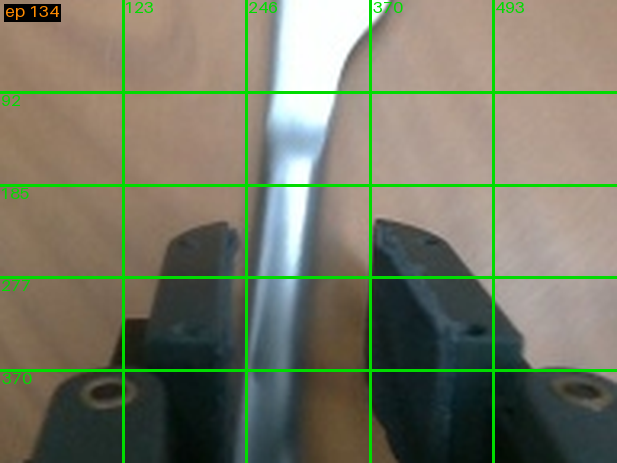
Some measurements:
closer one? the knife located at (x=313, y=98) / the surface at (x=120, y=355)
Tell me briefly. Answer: The nearer one is the surface at (x=120, y=355).
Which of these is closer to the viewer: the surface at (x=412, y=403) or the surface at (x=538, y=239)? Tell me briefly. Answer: That would be the surface at (x=412, y=403).
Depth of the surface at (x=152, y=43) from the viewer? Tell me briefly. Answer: 0.133 m or so.
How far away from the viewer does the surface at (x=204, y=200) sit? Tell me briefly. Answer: That's 0.129 m.
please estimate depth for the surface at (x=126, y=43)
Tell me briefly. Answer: The surface at (x=126, y=43) sits about 0.133 m away.
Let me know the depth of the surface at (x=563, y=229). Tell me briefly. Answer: Close to 0.127 m.
